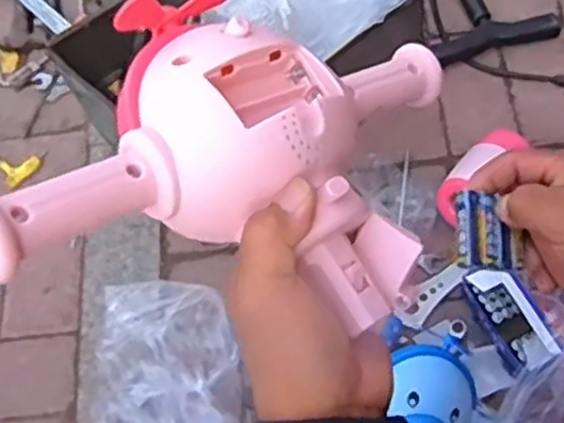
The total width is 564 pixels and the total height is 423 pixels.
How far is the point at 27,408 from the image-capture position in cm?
95.9

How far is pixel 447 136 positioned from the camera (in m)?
1.06

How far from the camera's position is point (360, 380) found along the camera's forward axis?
14.81 inches

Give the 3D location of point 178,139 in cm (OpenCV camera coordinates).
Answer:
(-4.7, -3.3, 36.9)

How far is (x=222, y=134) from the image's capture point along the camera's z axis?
0.36 m

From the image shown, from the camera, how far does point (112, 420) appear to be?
911 mm

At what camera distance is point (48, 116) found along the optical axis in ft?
3.80

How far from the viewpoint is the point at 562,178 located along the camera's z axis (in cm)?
46.0

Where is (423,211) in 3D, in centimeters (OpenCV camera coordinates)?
(18.8, 0.0, 102.5)

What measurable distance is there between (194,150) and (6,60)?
922mm

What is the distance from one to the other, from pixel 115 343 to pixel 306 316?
634 mm

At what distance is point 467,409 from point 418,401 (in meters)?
0.07

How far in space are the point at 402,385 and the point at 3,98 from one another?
0.72 m

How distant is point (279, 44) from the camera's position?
0.40 m

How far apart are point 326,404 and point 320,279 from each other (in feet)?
0.20

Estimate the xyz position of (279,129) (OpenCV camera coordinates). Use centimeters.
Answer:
(0.0, -3.8, 36.5)

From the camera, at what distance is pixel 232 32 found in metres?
0.39
